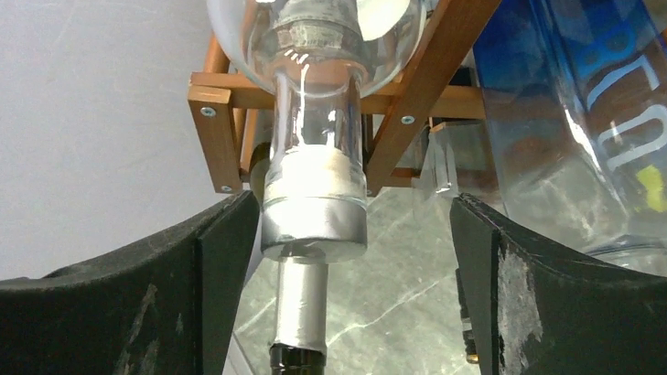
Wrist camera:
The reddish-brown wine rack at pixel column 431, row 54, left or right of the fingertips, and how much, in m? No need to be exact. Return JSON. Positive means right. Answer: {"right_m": 0.03}
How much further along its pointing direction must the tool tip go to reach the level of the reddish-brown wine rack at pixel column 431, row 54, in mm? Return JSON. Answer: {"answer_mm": 73}
